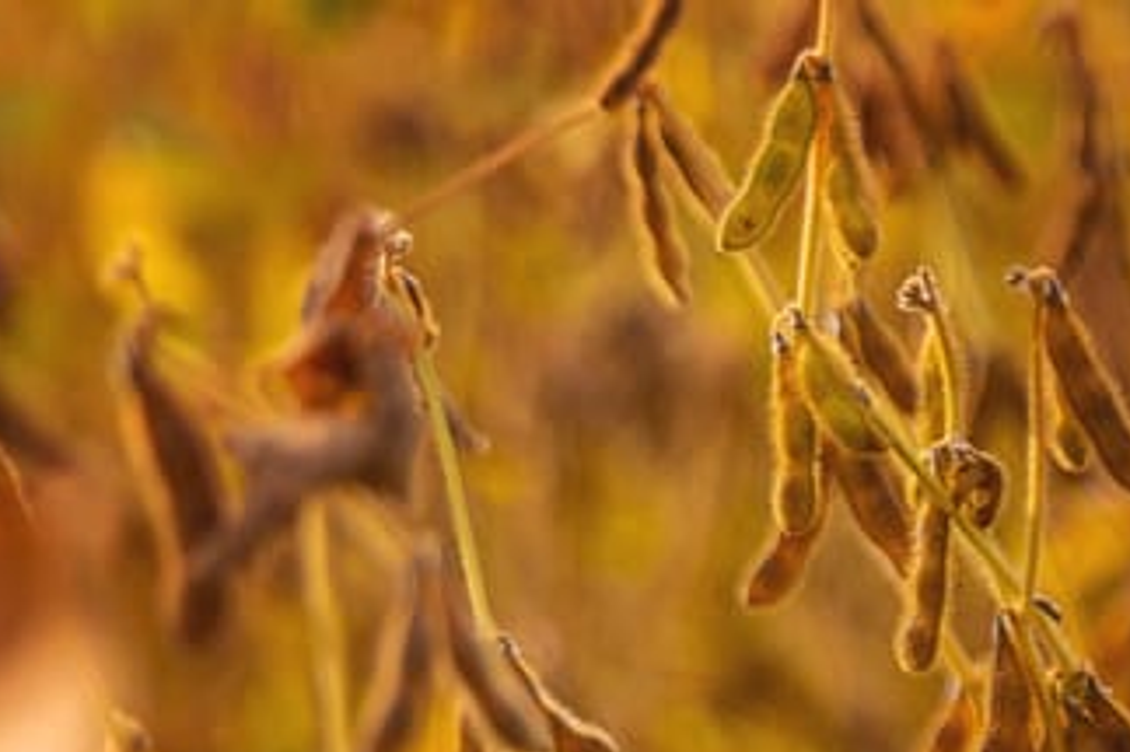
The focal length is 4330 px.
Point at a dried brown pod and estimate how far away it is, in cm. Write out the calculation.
Location: (176, 477)
Opposite edges: (141, 316), (208, 631)
Size in the image = sqrt((208 - 141)**2 + (631 - 316)**2) = 322 px
True size ~ 5.8 cm
Distance = focal length * true size / size in the image = 4330 * 5.8 / 322 = 78.0 cm
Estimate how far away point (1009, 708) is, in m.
0.623
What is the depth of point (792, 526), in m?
0.637
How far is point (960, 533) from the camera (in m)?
0.645
